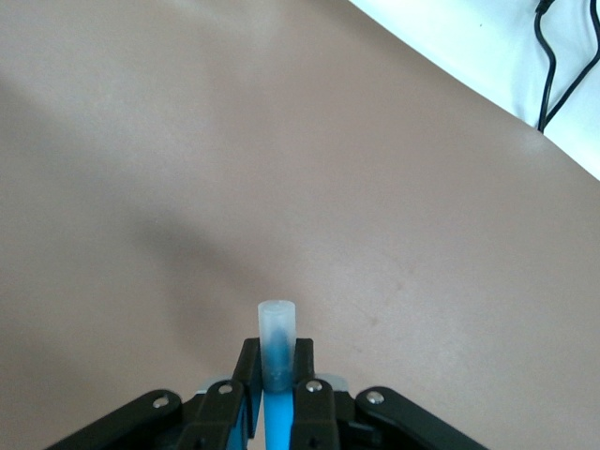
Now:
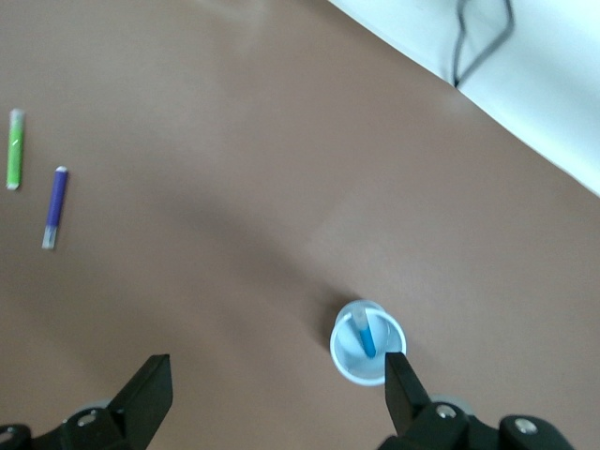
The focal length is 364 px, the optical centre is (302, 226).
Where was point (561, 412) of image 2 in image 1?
out of view
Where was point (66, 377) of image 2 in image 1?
out of view
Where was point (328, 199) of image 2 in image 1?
[378, 289]
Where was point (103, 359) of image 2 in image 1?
out of view
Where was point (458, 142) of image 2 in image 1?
[547, 205]
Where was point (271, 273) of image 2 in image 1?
hidden
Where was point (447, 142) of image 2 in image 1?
[533, 207]
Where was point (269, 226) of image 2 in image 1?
[295, 331]
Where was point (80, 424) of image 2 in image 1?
on the gripper
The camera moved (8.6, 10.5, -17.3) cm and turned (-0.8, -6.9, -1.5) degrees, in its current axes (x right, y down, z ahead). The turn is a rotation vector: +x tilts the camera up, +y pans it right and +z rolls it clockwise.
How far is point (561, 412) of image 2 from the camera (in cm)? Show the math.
Match in image 1: out of view, so can't triangulate
Estimated depth ≈ 48.9 cm
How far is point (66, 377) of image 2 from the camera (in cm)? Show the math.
Match in image 1: out of view, so can't triangulate
Estimated depth ≈ 56.2 cm
